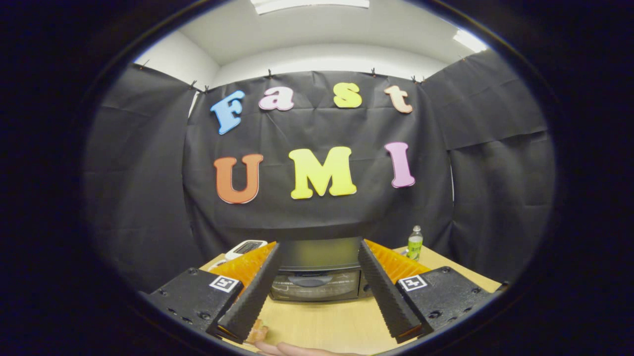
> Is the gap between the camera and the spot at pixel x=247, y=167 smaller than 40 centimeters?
no
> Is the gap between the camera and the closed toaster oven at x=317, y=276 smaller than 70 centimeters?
yes
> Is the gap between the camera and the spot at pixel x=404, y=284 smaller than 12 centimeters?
yes
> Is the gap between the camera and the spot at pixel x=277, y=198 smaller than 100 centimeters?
yes
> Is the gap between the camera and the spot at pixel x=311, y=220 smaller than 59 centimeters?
no
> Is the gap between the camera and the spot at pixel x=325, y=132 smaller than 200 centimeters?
yes
